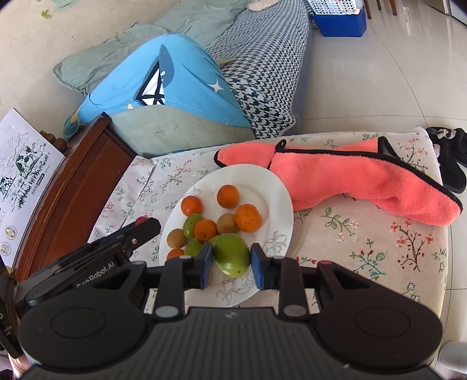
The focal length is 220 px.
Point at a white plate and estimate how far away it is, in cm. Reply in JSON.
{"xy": [260, 188], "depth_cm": 28.1}
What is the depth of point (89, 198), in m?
0.42
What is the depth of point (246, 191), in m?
0.30
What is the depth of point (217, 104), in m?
0.34
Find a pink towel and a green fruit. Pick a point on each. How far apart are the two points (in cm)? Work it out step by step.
Pink towel: pixel (367, 169), depth: about 18.6 cm
Green fruit: pixel (188, 226), depth: about 28.8 cm
Gap in the image plane: about 20.4 cm
Depth gap = 28.8 - 18.6 = 10.2 cm
Total distance = sqrt(gap in the image plane^2 + depth gap^2) = sqrt(20.4^2 + 10.2^2) = 22.8 cm
